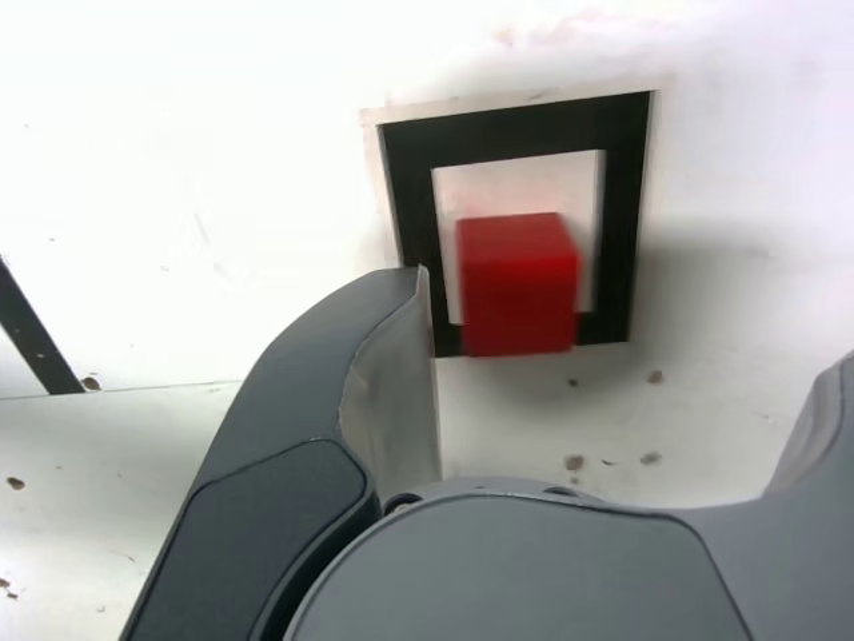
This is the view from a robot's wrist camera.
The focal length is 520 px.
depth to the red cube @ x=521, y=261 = 17.2 cm.
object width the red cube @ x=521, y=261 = 3.9 cm.
